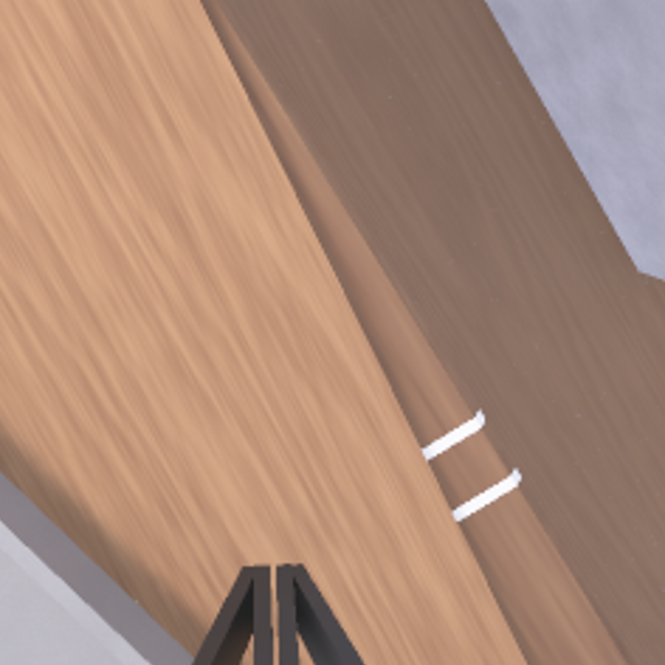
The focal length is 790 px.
Question: Of the spot at pixel (23, 412) and the spot at pixel (584, 54), which has the smaller depth? Reply in plain English.
Answer: The spot at pixel (23, 412) is in front.

Question: Estimate the camera's range to the spot at pixel (187, 77). Use centimetres. Reply in plain English.
Answer: Somewhere near 15.3 cm.

Question: Camera-to-spot at pixel (136, 553) range in centimetres? Reply in plain English.
Answer: 17.8 cm or so.

Question: How long would a straight line from the spot at pixel (187, 77) to the spot at pixel (584, 54) be in centimetres? Reply in plain English.
Answer: Approximately 74.1 cm.

